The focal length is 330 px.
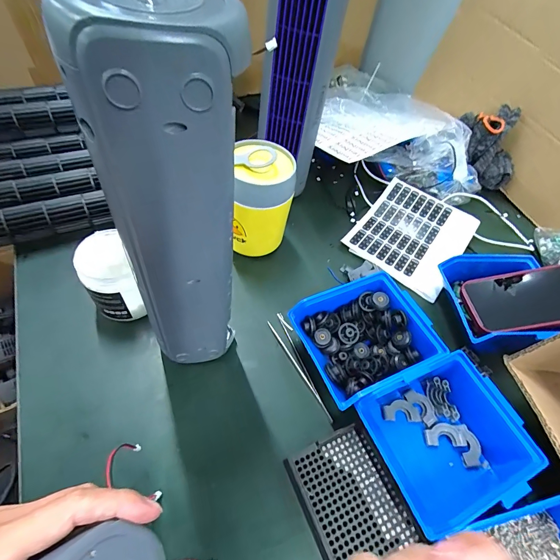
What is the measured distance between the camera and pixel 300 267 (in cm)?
47.1

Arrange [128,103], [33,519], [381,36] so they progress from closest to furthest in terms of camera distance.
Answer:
[128,103] → [33,519] → [381,36]

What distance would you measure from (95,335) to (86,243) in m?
0.112

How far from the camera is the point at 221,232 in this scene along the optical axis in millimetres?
251

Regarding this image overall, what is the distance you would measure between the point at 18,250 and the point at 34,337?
0.134 m

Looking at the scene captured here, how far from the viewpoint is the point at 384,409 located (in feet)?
1.155

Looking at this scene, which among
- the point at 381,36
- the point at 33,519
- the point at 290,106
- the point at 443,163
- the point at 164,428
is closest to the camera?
the point at 33,519

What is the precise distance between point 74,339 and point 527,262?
1.920ft

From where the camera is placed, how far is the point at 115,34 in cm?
12.7

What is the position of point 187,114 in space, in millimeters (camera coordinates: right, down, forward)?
(-42, -76, 151)

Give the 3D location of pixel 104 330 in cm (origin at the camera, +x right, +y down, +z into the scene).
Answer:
(-20.8, 6.0, 39.0)

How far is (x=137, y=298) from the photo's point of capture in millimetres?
358

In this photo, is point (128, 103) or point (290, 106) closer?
point (128, 103)

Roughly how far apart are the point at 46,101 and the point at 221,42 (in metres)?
0.504

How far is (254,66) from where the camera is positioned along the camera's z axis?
0.661 m

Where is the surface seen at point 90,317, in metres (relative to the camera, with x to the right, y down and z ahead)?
(-0.232, 0.045, 0.402)

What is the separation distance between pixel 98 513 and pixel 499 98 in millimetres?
894

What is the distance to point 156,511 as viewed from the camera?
0.692ft

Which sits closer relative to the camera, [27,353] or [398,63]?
[27,353]

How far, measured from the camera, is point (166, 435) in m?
0.323

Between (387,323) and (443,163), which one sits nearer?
(387,323)

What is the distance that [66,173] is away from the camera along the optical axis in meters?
0.479

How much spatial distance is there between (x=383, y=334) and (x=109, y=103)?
0.347m
